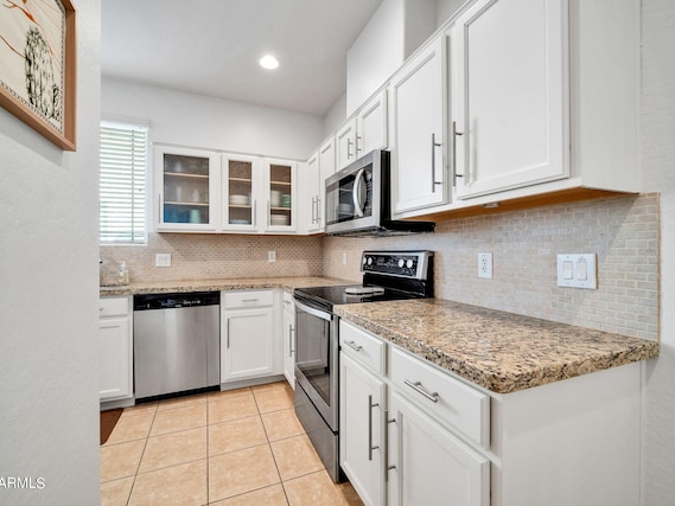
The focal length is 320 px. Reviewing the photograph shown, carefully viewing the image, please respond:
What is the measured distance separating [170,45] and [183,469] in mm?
2747

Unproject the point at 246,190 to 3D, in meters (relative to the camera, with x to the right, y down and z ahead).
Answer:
(-0.85, -0.59, 2.99)

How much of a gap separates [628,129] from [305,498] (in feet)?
6.28

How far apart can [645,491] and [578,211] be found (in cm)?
86

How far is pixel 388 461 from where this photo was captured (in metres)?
1.16

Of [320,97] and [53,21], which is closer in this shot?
[53,21]

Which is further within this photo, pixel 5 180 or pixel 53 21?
pixel 53 21

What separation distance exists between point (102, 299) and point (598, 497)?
280cm

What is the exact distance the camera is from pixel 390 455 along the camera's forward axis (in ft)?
3.75

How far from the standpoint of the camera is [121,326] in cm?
233

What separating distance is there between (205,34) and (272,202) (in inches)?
53.7

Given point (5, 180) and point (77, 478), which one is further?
point (77, 478)

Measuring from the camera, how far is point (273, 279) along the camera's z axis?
127 inches

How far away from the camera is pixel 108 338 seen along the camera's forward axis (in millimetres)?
2294

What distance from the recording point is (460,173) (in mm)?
1189

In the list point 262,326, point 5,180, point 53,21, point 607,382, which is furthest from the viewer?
point 262,326

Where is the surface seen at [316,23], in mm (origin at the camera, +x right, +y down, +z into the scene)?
(-139, -1496, 2079)

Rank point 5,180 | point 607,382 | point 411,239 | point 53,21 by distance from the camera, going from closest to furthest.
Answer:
point 5,180, point 53,21, point 607,382, point 411,239

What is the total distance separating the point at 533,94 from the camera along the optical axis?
3.05 ft

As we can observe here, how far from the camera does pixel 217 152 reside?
2851 mm

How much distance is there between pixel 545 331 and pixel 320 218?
1965mm

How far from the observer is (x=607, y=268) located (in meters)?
1.02

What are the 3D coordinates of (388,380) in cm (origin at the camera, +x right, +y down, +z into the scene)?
(18, 46, 115)
